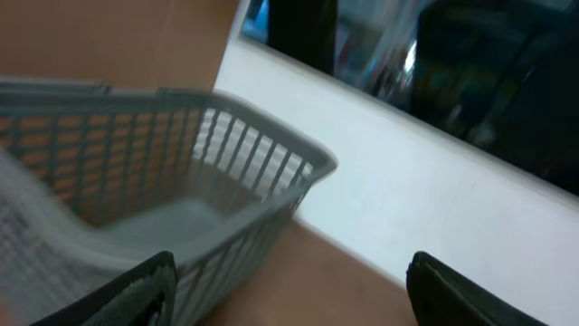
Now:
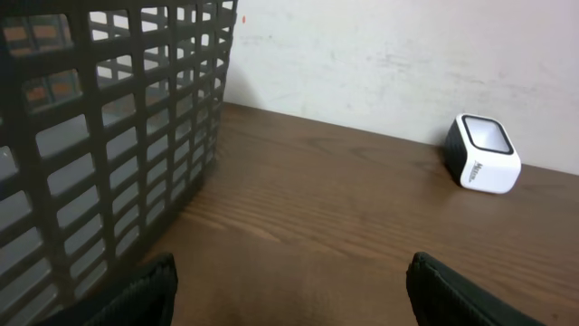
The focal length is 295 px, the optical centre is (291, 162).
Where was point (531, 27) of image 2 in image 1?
[509, 239]
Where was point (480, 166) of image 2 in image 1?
out of view
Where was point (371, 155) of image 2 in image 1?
[368, 289]
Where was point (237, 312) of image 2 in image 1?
out of view
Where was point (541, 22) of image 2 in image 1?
[517, 238]
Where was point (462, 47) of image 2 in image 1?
[457, 234]
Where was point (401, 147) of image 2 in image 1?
[395, 289]
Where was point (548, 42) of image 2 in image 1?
[522, 253]
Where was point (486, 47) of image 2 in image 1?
[475, 240]
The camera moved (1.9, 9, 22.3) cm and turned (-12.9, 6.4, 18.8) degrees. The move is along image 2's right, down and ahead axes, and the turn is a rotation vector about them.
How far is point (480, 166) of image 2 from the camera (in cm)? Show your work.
In image 1: out of view, so can't triangulate
Depth ≈ 46.0 cm
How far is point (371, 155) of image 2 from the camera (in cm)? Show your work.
In image 1: (368, 289)
Lens distortion: small
With the camera's turn undone = (368, 289) rotated by (12.9, -6.4, -18.8) degrees = (354, 192)
Parallax in y = 192 − 155 = 37 px
Pixels from centre = 192 − 162 = 30 px
Depth = (focal length × move down − pixels from centre × move ahead) / parallax = (295 × 9 − 30 × 22.3) / 37 = (2655 − 669) / 37 = 1986 / 37 = 53.7 cm
